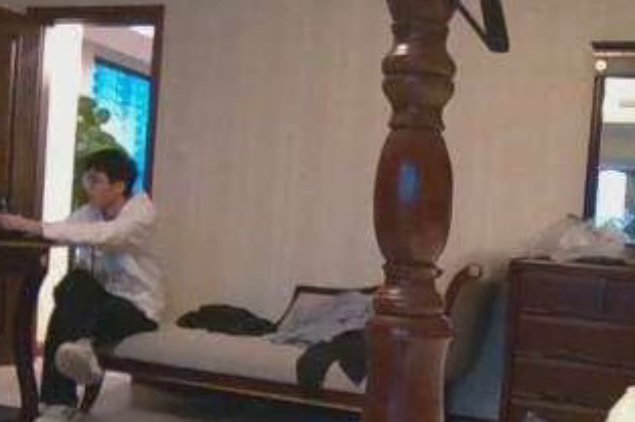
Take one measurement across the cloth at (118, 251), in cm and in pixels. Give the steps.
True size ≈ 39.6 cm
Edges: (97, 276), (155, 210)
Size in the image = √((155 - 97)² + (276 - 210)²) = 88 px
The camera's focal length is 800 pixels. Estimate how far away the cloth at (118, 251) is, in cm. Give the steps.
Distance = focal length · true size / size in the image = 800 · 39.6 / 88 = 360.0 cm
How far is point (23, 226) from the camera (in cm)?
323.8
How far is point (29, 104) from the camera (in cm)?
460.6
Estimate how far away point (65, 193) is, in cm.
483.7
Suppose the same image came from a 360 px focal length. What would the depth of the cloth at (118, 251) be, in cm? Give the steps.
Distance = focal length · true size / size in the image = 360 · 39.6 / 88 = 162.0 cm
